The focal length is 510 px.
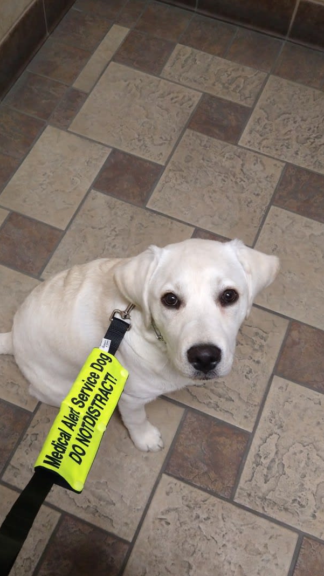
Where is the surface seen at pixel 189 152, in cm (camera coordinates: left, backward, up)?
(-15, -285, 75)

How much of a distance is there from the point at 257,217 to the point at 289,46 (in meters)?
1.35

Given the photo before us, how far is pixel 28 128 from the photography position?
288 cm

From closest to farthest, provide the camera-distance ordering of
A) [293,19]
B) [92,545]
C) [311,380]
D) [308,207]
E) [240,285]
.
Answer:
[240,285] < [92,545] < [311,380] < [308,207] < [293,19]

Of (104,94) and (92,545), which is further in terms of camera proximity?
(104,94)

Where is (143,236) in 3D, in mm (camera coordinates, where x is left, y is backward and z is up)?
(93, -2568, 259)

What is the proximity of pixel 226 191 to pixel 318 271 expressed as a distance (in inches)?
25.4

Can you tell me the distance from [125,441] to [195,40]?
2.52 meters

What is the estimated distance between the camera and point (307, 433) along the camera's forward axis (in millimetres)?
2158

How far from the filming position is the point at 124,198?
2.68 m

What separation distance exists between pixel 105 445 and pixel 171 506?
36cm

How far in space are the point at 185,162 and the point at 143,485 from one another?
1701 millimetres

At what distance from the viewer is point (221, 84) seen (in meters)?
3.09

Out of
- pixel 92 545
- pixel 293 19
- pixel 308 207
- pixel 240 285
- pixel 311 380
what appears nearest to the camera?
pixel 240 285

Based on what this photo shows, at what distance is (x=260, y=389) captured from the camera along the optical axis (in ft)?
7.34

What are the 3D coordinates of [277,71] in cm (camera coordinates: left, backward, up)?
(-70, -317, 132)

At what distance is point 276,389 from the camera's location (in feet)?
7.35

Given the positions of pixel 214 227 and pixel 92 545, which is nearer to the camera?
pixel 92 545

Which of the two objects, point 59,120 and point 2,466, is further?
point 59,120

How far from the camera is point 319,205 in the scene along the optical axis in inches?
107

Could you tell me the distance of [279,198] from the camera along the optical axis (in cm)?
273

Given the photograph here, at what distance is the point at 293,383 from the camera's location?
7.41 ft

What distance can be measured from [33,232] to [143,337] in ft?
4.03
